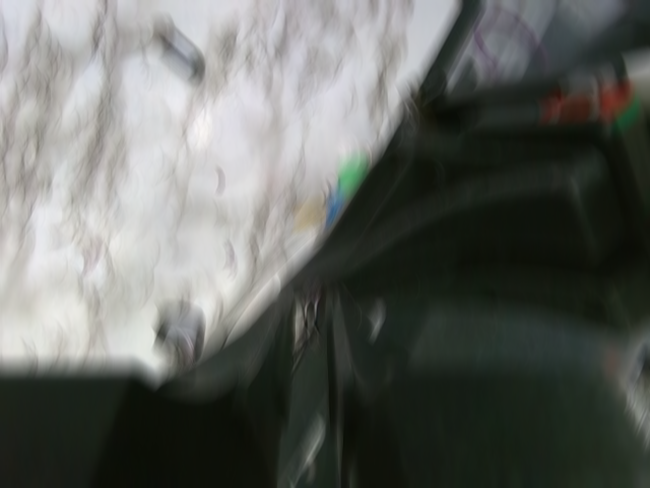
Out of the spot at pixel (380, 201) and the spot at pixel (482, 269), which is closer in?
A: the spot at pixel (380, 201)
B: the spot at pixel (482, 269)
B
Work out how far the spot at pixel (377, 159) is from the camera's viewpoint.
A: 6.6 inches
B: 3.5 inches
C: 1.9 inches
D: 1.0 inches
A
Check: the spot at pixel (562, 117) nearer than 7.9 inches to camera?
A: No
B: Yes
B
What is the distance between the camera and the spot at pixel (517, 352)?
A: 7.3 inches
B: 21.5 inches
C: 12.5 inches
B
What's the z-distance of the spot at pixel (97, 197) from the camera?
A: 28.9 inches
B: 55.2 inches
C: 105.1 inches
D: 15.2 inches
D
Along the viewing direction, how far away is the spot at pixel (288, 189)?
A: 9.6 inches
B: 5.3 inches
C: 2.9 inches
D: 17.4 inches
D
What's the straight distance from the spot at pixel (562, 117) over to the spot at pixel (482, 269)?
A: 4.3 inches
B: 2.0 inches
B
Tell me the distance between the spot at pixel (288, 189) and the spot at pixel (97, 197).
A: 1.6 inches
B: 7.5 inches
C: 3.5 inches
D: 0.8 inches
B
